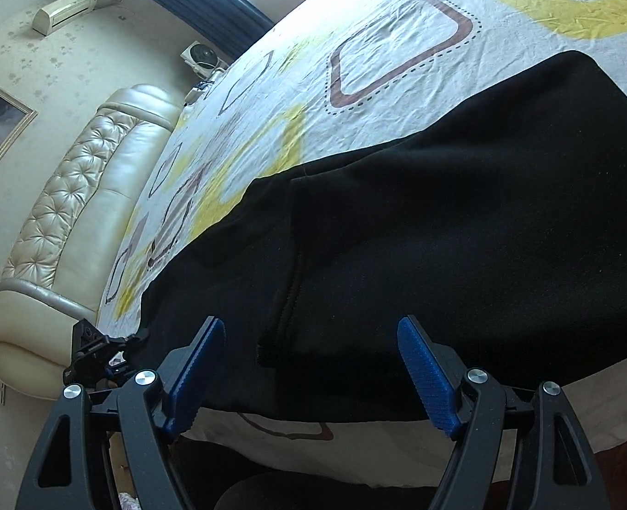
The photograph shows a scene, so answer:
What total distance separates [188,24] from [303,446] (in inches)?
131.81

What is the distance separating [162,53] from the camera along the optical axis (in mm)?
1836

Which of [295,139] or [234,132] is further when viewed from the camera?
[234,132]

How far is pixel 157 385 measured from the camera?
0.066 meters

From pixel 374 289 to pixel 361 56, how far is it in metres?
0.338

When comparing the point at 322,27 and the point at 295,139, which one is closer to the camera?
the point at 295,139

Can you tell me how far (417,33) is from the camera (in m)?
0.247

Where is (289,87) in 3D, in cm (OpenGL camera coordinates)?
(-4.2, 29.3, -42.8)

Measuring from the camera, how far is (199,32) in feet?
6.784

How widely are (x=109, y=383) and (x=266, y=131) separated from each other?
0.471 metres

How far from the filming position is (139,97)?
1.329 metres

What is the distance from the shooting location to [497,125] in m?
0.108

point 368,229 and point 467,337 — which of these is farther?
point 368,229

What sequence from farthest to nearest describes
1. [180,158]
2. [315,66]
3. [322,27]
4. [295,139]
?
[180,158] > [322,27] > [315,66] > [295,139]

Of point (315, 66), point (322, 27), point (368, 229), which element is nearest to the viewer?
point (368, 229)

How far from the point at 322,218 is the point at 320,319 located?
0.061 m

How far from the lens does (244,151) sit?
1.373 feet

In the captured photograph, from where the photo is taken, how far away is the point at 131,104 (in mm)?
1270

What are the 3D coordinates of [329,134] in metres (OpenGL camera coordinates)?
(0.017, 0.125, -0.273)

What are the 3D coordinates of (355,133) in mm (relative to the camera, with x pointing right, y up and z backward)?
(40, 113, -243)

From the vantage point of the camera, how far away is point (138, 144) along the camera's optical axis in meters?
1.233

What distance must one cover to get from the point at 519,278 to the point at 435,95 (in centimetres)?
18.1

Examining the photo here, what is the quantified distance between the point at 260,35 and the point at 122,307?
2842 millimetres
